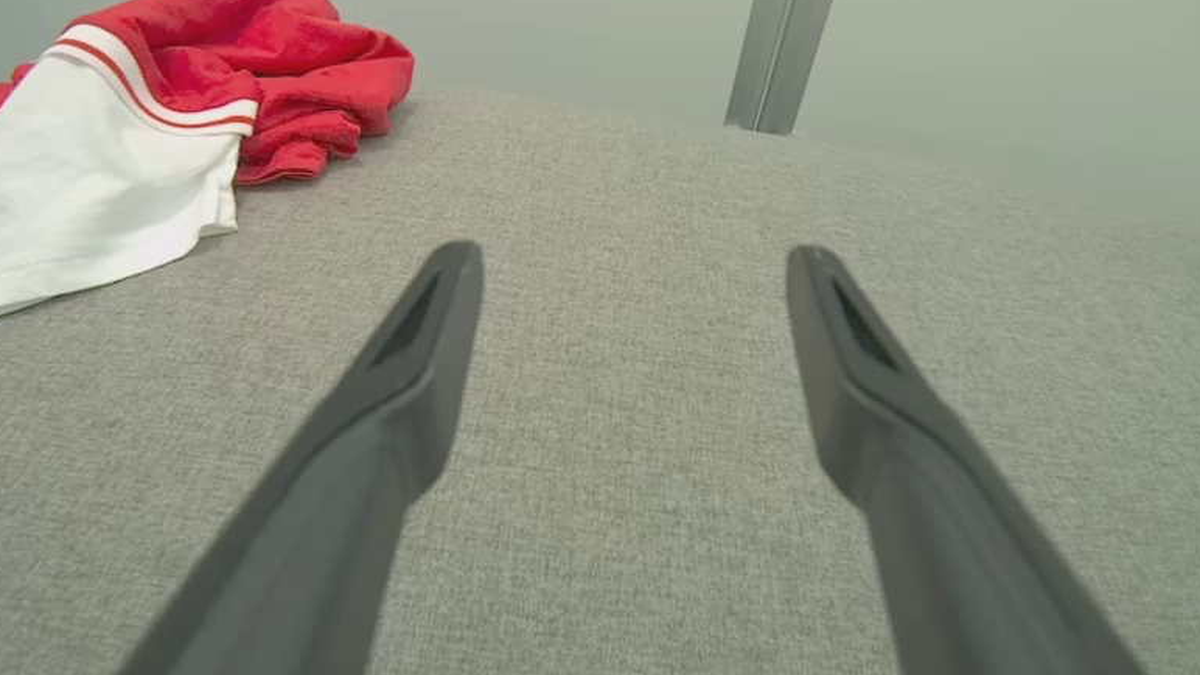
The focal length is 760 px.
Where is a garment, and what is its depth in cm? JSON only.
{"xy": [199, 90], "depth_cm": 32.1}
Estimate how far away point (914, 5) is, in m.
0.720
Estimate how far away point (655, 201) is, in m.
0.363
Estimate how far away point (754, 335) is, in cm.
28.8
